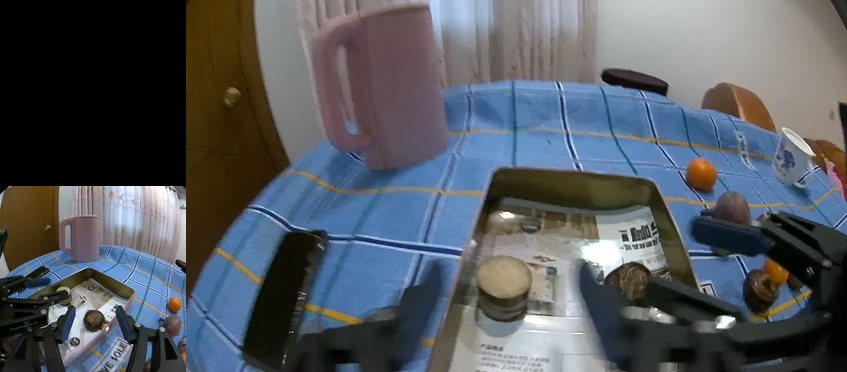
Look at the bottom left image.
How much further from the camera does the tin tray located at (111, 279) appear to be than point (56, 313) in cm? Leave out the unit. 3
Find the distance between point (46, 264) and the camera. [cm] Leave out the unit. 37
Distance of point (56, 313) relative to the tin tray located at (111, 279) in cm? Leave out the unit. 15
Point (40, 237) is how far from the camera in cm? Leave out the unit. 80
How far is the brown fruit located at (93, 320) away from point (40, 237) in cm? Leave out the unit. 105
